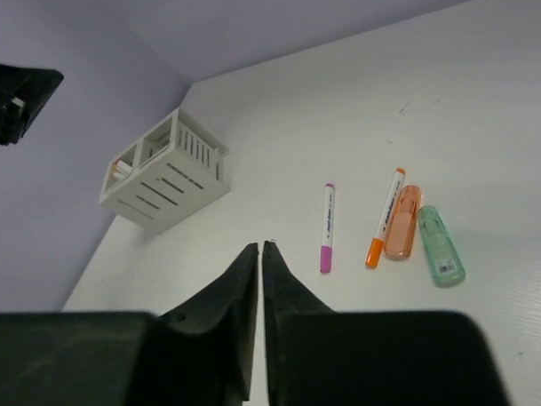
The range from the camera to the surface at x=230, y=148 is 67 centimetres.
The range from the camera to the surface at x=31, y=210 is 73 centimetres.
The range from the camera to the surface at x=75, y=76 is 77 centimetres.
